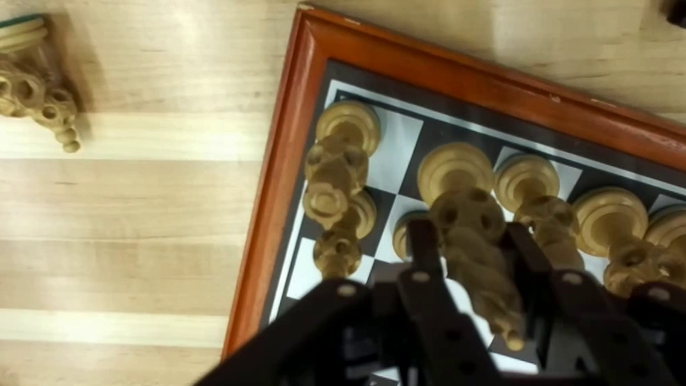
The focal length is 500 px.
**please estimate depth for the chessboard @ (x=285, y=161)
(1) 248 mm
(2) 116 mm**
(1) 248 mm

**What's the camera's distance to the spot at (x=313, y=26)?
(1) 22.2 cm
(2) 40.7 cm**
(1) 22.2 cm

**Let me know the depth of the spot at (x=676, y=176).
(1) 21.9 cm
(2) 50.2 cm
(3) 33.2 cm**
(1) 21.9 cm

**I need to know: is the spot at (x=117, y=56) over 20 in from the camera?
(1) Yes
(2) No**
(2) No

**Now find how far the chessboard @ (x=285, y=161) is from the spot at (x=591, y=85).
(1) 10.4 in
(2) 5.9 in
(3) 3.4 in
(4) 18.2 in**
(2) 5.9 in

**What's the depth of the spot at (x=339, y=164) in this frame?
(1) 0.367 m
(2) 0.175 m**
(2) 0.175 m

